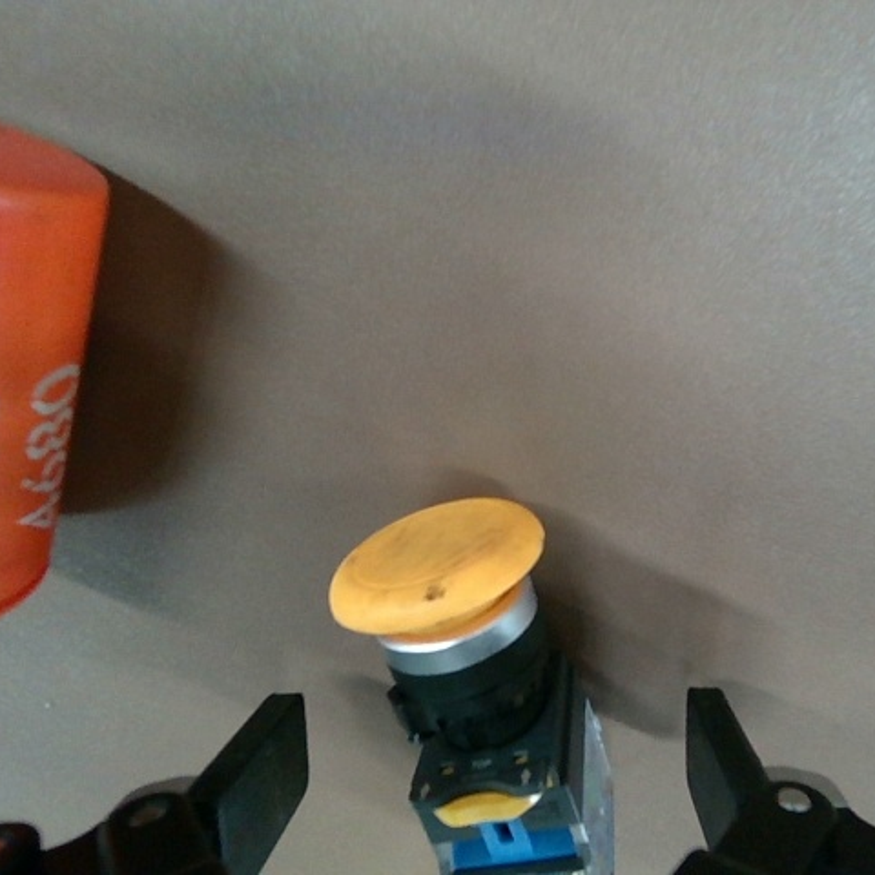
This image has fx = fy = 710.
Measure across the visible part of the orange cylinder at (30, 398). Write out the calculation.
Actual size ≈ 8.0 cm
Endpoints: (30, 135), (30, 591)
Size in the image = 591 - 135 = 456 px
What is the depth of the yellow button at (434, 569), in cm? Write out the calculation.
Actual size ≈ 3.8 cm
Endpoints: (331, 604), (542, 534)
Size in the image = √((542 - 331)² + (604 - 534)²) = 222 px
Depth = focal length × actual size / size in the image = 710 × 3.8 / 222 = 12.2 cm
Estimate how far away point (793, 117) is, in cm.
11.0
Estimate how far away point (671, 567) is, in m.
0.141
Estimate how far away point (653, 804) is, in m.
0.164
